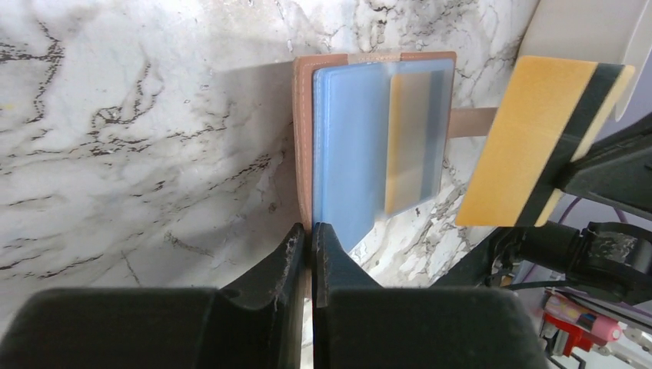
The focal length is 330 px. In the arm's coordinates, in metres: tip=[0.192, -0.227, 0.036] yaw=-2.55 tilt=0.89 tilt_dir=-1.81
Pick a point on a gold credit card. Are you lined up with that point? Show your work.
Gold credit card: at (564, 91)
Spot straight below the gripper: (279, 213)
Error right in the picture ≈ 0.083 m
Error up in the picture ≈ 0.060 m
Picture right, in the arm's axes = (cos(yaw), sin(yaw)) = (cos(-2.55), sin(-2.55)) = (-0.830, -0.558)
Picture up, in the arm's axes = (-sin(yaw), cos(yaw)) = (0.558, -0.830)
Move = error right × picture right + error up × picture up = 0.083 × (-0.830, -0.558) + 0.060 × (0.558, -0.830) = (-0.035, -0.096) m
Goal = tip + move = (0.192, -0.227) + (-0.035, -0.096) = (0.157, -0.323) m
Length of the move = √((-0.035)² + (-0.096)²) = 0.102 m
Lined up (within 0.02 m)? 0.102 ≥ 0.02, so no
